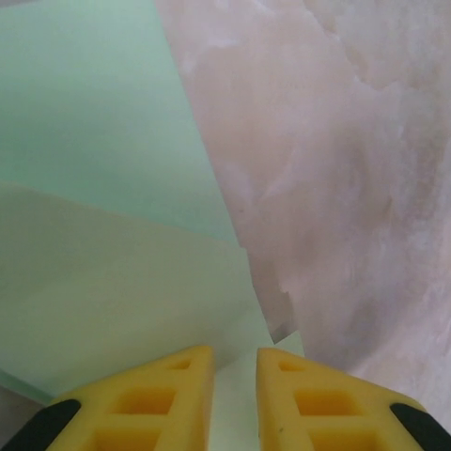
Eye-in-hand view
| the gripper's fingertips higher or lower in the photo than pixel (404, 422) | higher |
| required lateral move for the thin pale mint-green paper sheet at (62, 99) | left |
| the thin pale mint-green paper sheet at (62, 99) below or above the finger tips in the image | above |
